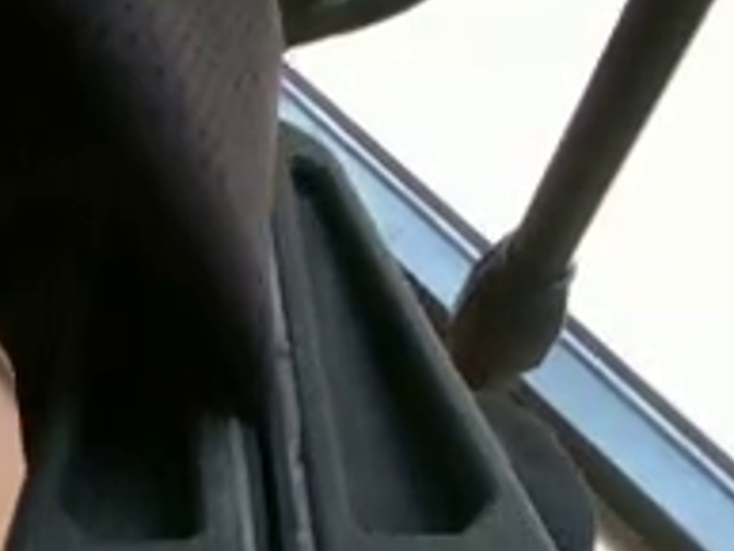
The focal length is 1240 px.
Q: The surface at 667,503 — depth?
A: It's 4.0 feet away.
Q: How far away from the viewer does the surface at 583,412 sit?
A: 4.1 feet, roughly.
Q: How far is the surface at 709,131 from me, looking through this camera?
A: 3.9 feet.
